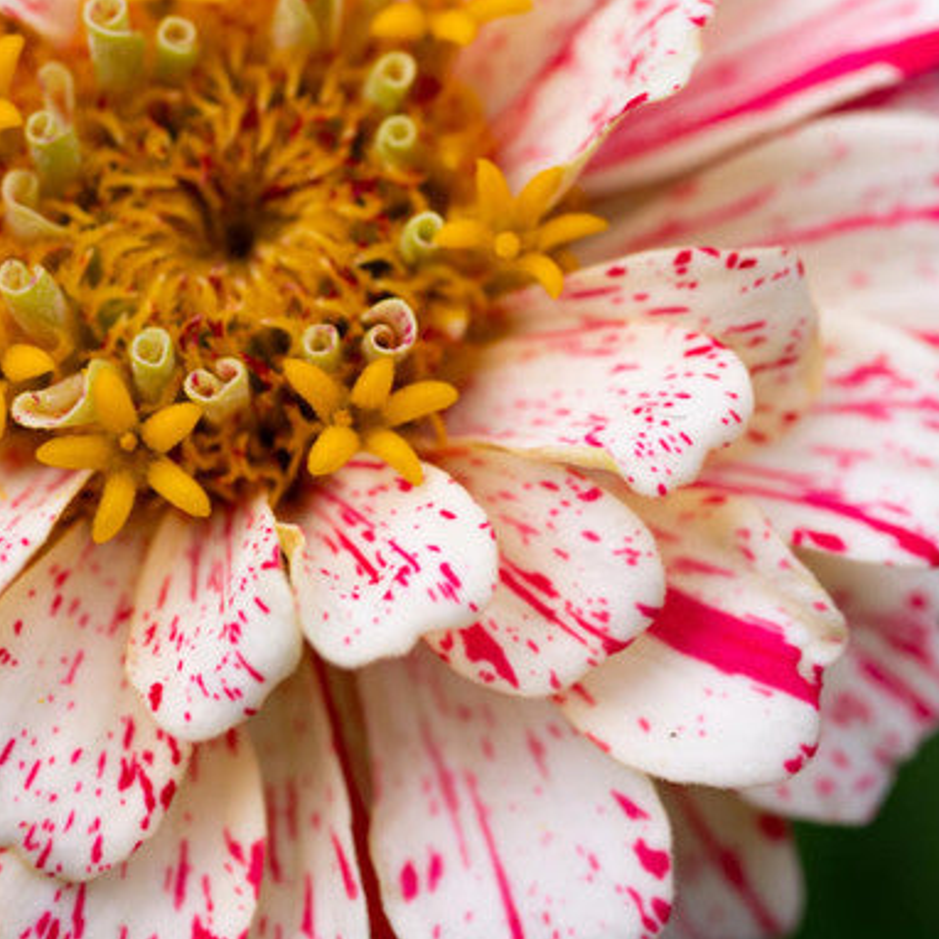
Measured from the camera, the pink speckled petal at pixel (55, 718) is 102 millimetres away.
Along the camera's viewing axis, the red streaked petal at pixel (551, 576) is 102 millimetres out.
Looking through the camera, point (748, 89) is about 117 millimetres away.
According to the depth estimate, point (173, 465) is 106 millimetres from the camera.
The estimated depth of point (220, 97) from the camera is 115 millimetres.
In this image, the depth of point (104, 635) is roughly 105 millimetres.
